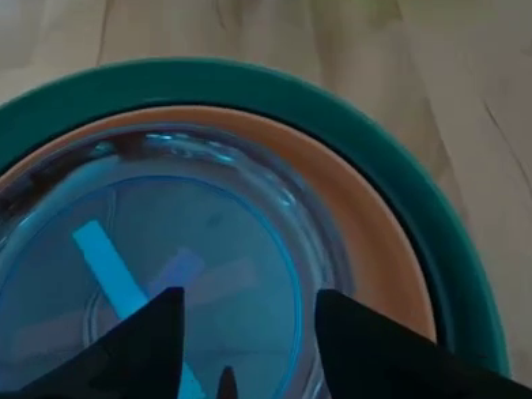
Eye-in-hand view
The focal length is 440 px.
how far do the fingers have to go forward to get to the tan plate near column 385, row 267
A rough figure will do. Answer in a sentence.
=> The fingertips would draw even with the tan plate after a forward move of 4 centimeters.
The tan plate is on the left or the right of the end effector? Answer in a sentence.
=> Horizontally, the tan plate is offset from the gripper to the right.
